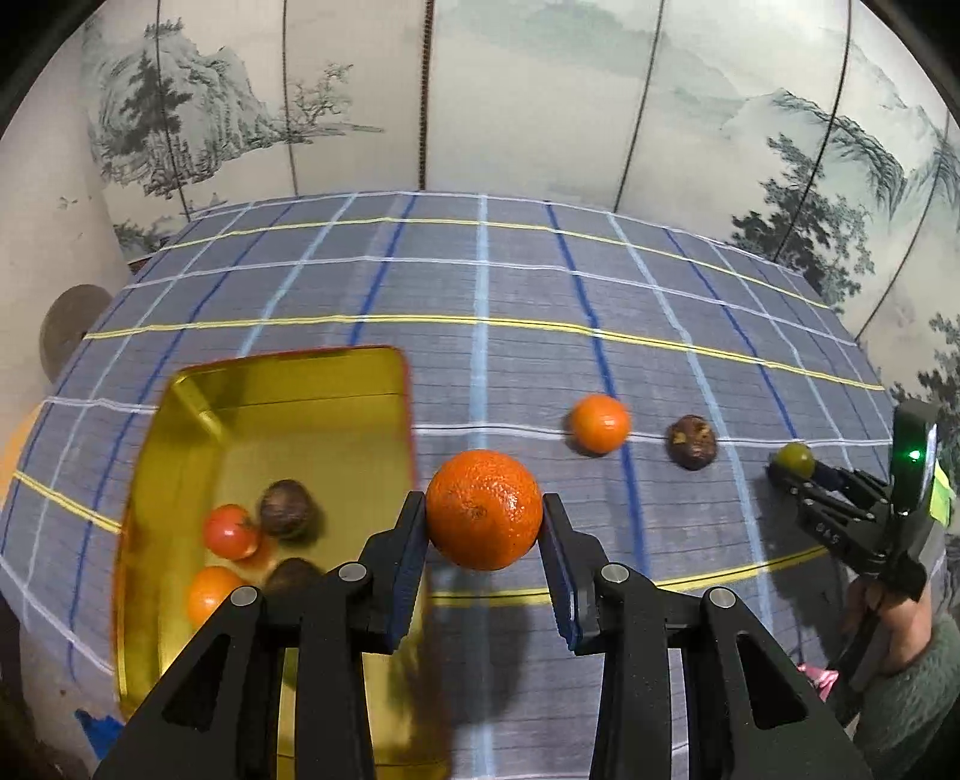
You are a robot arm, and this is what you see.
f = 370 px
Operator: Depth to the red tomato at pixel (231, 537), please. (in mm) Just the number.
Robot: 157
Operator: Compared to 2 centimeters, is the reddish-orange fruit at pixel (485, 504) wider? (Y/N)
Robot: Y.
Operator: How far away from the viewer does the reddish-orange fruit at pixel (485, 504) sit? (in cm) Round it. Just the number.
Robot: 10
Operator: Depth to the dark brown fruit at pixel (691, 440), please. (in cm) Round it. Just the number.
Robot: 23
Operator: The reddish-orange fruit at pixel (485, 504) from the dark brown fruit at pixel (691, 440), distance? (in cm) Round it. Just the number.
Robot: 19
